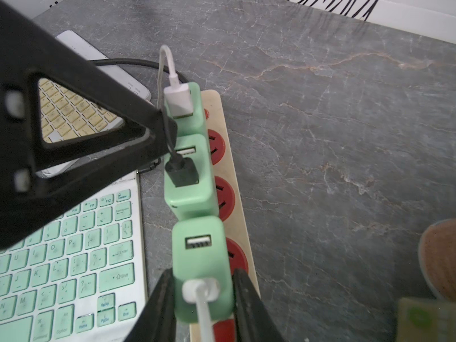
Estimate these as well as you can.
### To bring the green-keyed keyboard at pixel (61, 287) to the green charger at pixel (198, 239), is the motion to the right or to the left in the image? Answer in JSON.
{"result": "right"}

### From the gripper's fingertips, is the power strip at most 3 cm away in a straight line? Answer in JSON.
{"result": false}

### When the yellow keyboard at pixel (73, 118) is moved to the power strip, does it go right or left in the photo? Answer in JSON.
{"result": "right"}

